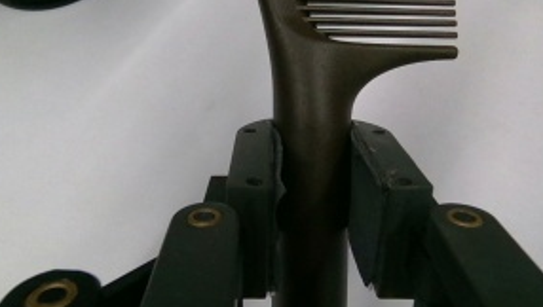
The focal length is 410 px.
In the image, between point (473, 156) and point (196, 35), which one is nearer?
point (473, 156)

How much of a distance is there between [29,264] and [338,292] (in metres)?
0.131

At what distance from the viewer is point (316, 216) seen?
0.097 metres

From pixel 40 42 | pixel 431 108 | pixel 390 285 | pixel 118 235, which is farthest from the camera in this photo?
pixel 40 42

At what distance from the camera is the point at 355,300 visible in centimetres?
15.7

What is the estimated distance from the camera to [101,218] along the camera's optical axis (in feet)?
0.565

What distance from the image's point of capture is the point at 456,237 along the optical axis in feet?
0.218

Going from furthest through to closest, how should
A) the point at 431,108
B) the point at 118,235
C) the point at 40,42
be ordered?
the point at 40,42
the point at 431,108
the point at 118,235

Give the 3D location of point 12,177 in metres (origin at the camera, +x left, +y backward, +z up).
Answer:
(0.112, -0.181, -0.010)

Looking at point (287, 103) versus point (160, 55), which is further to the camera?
point (160, 55)

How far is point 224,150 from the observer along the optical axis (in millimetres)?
183

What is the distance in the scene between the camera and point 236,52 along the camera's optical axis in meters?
0.204

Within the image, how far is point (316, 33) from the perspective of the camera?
9.9 centimetres

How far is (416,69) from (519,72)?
0.164 ft

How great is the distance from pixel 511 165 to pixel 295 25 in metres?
0.132

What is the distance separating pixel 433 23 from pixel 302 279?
0.236 feet

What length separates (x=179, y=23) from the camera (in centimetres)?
21.2

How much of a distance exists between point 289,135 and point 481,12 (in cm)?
16.9

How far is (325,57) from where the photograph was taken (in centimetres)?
9.8

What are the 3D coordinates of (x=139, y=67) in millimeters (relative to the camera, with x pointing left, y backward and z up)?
(64, -202, 42)

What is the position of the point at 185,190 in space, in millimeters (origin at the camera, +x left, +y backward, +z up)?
(37, -177, -16)

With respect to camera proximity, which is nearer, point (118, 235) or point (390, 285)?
point (390, 285)

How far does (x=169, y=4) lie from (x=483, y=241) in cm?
19.8
